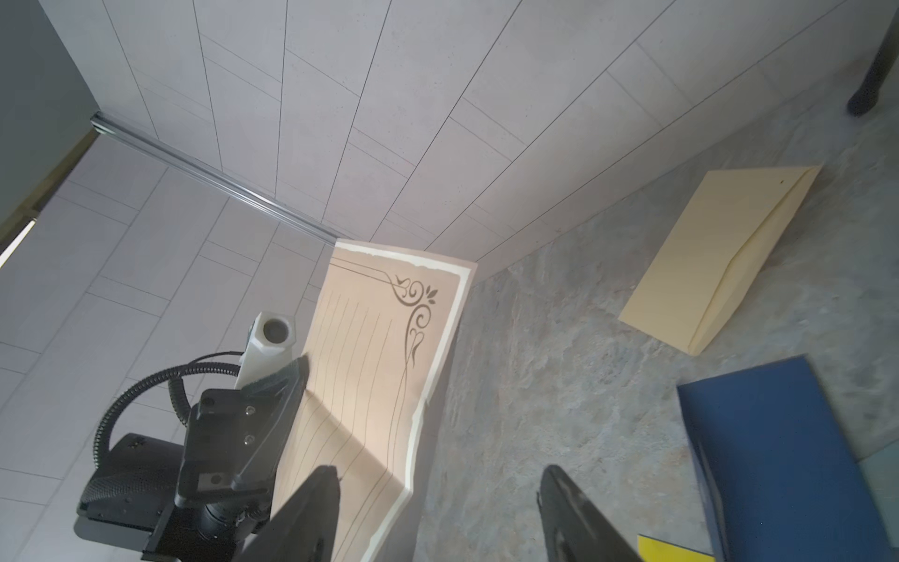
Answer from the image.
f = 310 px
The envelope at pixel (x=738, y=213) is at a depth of 39 cm.
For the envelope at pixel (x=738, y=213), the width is 12 cm.
